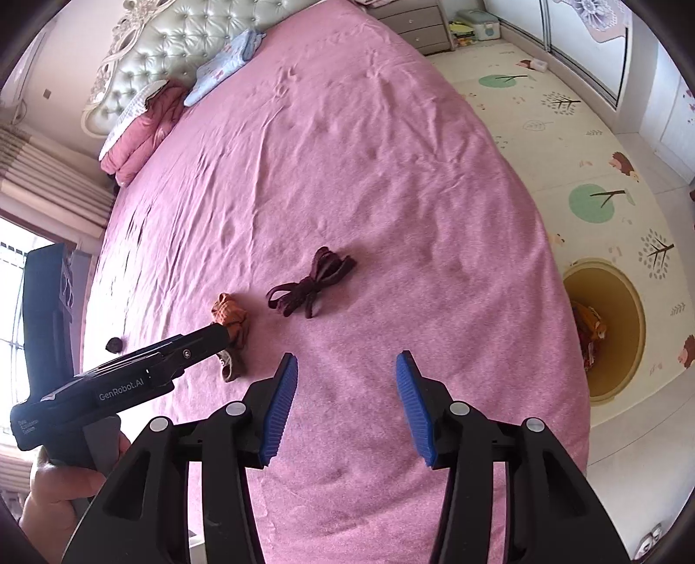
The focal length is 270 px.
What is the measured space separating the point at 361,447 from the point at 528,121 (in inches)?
47.95

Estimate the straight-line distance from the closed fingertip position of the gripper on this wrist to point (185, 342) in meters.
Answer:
0.10

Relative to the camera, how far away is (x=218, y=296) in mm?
404

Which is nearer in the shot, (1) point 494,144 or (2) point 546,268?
(2) point 546,268

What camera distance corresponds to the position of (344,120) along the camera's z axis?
37.9 cm

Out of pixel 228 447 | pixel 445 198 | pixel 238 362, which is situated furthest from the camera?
pixel 238 362

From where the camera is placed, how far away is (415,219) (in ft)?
0.94

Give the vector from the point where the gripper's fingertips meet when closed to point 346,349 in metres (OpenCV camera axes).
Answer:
(0.000, 0.025, 0.150)

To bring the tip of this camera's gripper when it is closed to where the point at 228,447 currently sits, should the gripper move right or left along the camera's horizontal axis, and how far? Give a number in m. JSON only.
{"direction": "left", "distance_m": 0.035}

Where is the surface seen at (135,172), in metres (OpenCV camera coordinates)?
(-1.343, -0.766, 1.176)

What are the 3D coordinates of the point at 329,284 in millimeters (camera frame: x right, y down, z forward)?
(-19, -8, 306)

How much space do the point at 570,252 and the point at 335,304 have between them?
2.516ft

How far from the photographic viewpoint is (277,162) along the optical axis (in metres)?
0.42

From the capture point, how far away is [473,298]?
23.8 cm

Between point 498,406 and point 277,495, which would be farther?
point 277,495

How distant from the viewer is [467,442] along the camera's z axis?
6.3 cm

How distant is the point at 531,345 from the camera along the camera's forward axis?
0.665 ft

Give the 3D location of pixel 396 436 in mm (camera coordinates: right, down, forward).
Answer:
(50, 143, 232)

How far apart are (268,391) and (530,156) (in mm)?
1065

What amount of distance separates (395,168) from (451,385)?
26.6cm

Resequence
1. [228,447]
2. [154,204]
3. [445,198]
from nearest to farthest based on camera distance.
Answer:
[228,447] → [445,198] → [154,204]

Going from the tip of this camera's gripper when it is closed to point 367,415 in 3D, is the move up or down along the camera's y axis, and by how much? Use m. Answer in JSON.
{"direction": "down", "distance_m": 0.089}

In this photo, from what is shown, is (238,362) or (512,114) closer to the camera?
(238,362)

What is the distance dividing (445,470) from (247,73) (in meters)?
1.29

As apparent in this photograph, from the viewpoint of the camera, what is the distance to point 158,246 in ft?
1.94

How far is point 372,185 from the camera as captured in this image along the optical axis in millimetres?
322

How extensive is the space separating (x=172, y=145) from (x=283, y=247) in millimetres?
1077
